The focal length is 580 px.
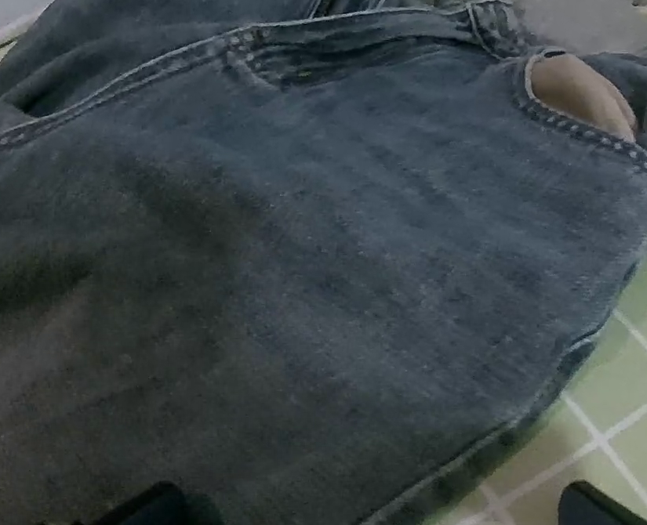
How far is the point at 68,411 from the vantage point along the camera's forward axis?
14.4 cm

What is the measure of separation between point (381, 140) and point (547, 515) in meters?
0.133

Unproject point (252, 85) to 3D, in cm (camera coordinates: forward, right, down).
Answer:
(21.9, -2.8, -6.9)

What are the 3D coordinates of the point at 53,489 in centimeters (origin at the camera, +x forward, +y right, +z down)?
(12.9, -7.0, 5.5)

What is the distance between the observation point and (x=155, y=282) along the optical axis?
165mm

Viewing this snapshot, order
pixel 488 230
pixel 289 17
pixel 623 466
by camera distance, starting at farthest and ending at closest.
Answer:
pixel 289 17
pixel 488 230
pixel 623 466

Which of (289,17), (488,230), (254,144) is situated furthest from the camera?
(289,17)

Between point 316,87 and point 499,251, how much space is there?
0.352ft

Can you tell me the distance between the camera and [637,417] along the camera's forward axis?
0.483 ft

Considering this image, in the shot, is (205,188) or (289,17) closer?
(205,188)

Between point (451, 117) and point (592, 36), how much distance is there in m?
0.171

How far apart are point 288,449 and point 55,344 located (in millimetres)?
77

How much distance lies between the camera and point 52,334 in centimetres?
15.9

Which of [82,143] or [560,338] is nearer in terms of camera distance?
[560,338]

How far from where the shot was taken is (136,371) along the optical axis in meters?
0.150

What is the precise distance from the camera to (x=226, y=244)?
0.170m

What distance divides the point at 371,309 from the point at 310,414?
0.033 m

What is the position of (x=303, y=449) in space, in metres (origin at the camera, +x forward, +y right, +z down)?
(0.133, -0.005, 0.044)

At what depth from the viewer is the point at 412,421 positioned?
5.33 inches

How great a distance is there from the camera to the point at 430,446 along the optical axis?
0.132 metres

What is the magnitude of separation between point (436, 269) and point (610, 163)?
0.235 ft

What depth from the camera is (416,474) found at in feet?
0.420

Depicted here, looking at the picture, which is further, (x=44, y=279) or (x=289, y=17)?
(x=289, y=17)
